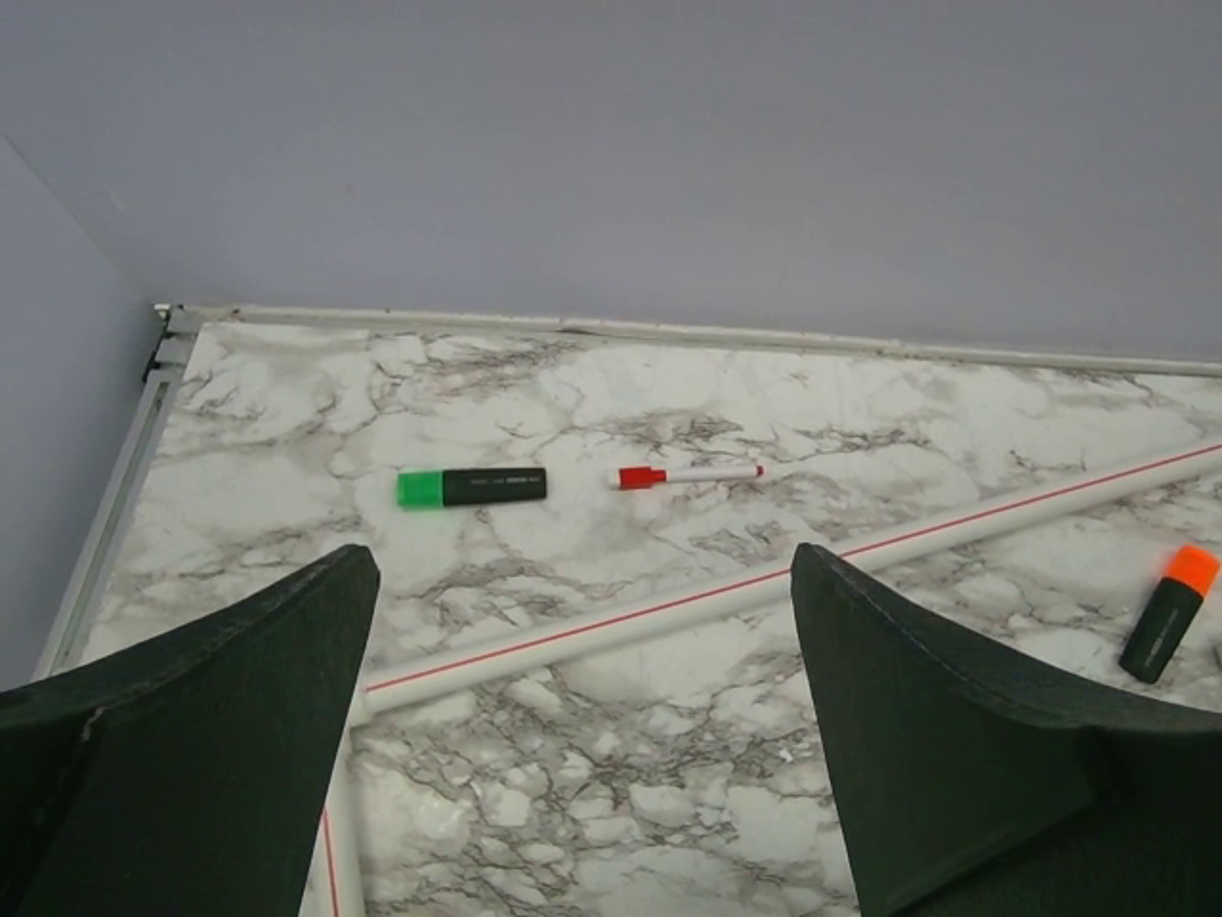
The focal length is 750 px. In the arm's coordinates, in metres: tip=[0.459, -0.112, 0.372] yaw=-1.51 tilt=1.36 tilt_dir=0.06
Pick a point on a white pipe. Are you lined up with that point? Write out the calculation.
White pipe: pixel (443, 673)
Where the gripper would land if lowered straight down: (589, 767)
Offset right in the picture ~ -0.093 m
Offset up in the picture ~ 0.055 m
Picture right, in the arm's axes = (cos(yaw), sin(yaw)) = (cos(-1.51), sin(-1.51)) = (0.061, -0.998)
Picture up, in the arm's axes = (-sin(yaw), cos(yaw)) = (0.998, 0.061)
Move = offset right * picture right + offset up * picture up = -0.093 * (0.061, -0.998) + 0.055 * (0.998, 0.061) = (0.049, 0.096) m
Target = tip + move = (0.459, -0.112) + (0.049, 0.096) = (0.508, -0.016) m
Distance to move = sqrt(0.049**2 + 0.096**2) = 0.108 m
Lined up (within 0.02 m)? 0.108 >= 0.02, so no
